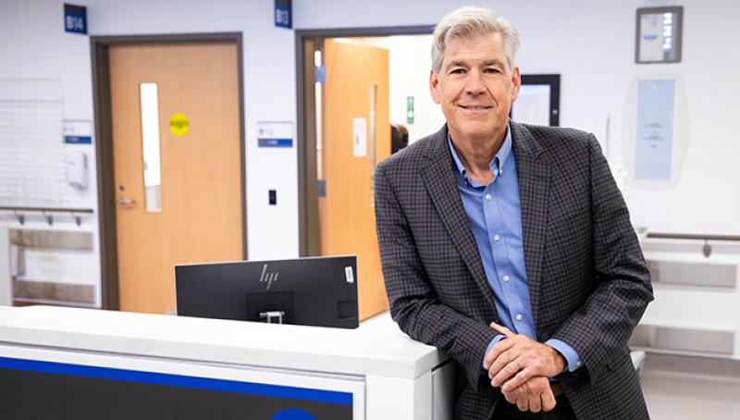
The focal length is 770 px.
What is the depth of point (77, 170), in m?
5.531
